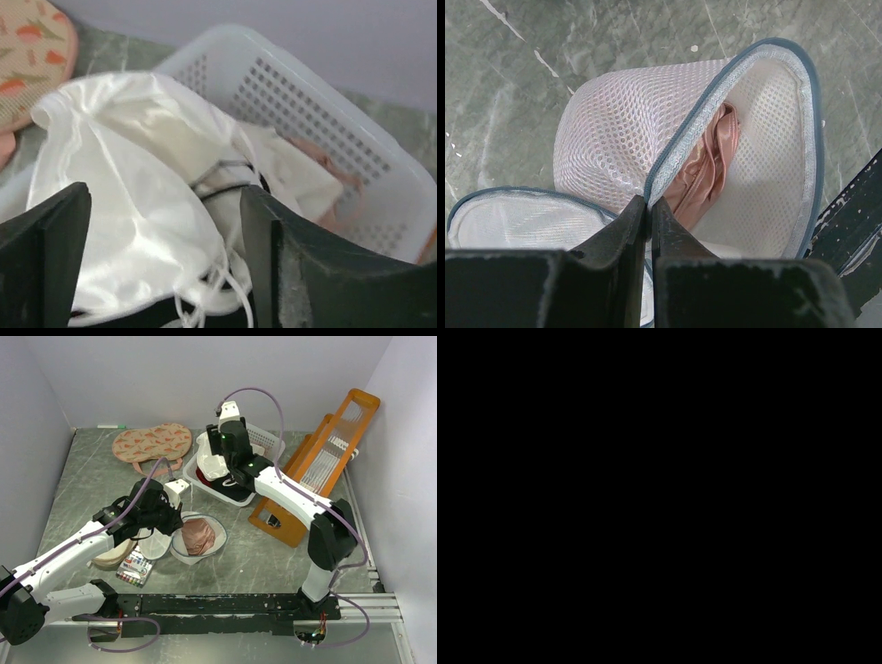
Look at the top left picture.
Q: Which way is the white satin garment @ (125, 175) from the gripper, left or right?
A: Left.
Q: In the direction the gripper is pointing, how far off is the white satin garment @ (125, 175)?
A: Approx. 7.2 cm.
